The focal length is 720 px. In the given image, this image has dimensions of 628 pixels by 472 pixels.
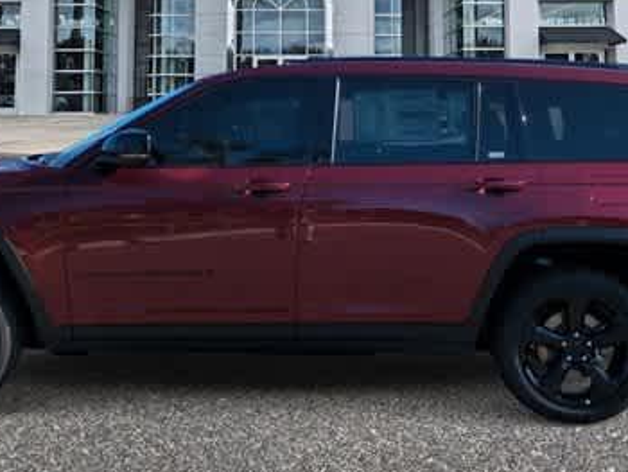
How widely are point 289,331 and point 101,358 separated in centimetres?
148

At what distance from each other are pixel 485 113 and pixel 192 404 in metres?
2.07

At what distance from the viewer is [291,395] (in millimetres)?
3778

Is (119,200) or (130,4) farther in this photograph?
(130,4)

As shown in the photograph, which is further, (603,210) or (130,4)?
(130,4)

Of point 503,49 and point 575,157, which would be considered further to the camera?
point 503,49

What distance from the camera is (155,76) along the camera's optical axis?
1731 inches

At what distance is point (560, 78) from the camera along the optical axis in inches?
147

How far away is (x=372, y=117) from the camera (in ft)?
11.9

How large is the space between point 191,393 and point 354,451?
105 cm

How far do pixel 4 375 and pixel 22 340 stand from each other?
198mm

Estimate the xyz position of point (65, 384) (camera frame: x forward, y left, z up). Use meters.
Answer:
(3.91, 1.36, -0.82)

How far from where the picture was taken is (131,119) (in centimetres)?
373

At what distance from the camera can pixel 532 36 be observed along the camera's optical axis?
3998 centimetres

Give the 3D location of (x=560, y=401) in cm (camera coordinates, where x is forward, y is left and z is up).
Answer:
(350, -118, -79)

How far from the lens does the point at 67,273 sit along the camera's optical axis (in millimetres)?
3474

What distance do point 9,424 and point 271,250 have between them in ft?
4.88

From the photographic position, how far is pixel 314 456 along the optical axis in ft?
10.1

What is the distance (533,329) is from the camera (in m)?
3.53

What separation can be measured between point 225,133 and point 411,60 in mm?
1049

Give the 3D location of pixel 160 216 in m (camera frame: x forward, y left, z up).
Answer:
(3.45, 0.74, 0.09)
